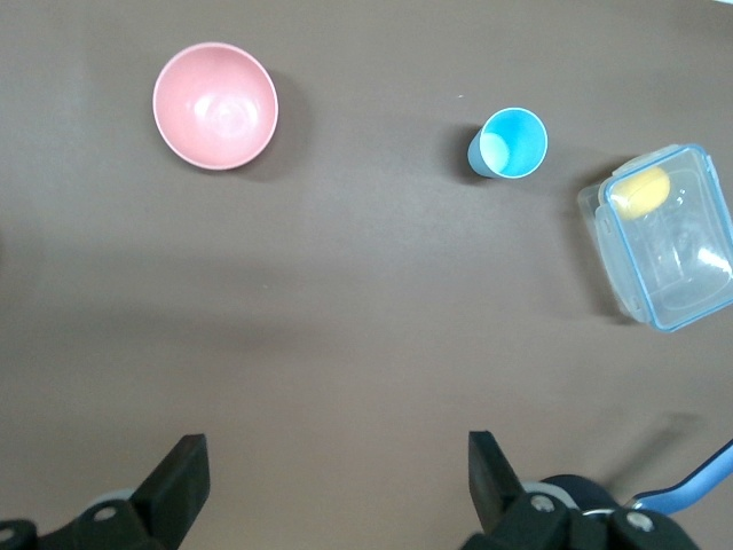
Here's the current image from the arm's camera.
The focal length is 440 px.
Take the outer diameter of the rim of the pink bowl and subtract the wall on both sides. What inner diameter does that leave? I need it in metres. 0.12
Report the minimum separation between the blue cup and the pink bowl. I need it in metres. 0.23
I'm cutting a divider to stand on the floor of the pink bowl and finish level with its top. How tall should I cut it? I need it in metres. 0.03
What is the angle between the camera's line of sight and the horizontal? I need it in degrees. 83
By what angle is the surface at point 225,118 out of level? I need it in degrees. 1
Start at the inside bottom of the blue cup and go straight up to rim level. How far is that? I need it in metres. 0.06
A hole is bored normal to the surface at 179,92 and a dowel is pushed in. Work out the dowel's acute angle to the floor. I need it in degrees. 48
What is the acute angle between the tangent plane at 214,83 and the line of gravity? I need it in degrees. 64
